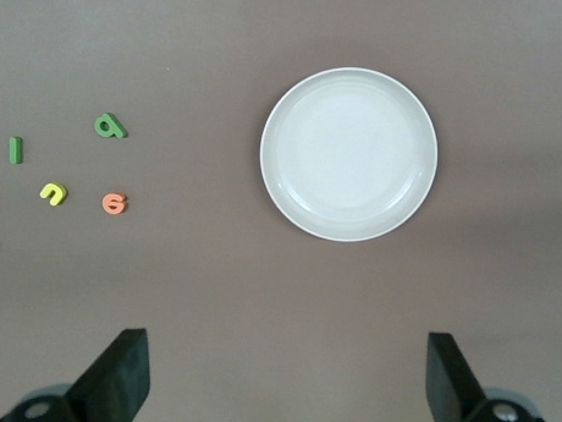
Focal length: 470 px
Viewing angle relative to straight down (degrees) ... 18
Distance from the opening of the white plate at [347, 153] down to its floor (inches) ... 0.7
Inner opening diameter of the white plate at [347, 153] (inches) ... 7.4
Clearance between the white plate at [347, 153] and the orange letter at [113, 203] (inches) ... 6.7
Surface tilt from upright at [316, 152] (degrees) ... 88
